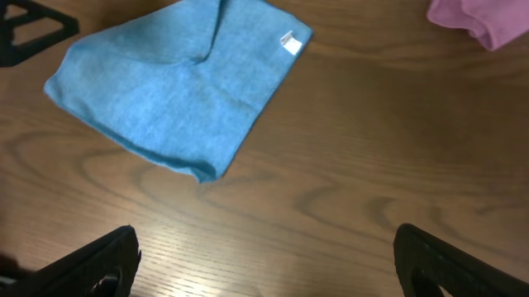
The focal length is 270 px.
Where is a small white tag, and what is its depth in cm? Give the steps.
Pixel: (291, 44)
Endpoints: (285, 35), (298, 52)
Span in pixels = √((298 - 285)² + (52 - 35)²) = 21 px
True span ≈ 3.1 cm
Distance = focal length × true span / span in pixels = 270 × 3.1 / 21 = 39.9 cm
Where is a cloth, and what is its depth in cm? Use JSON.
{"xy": [169, 79], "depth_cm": 39.5}
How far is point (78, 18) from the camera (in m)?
0.424
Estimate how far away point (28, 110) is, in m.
0.410
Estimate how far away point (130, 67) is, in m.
0.402
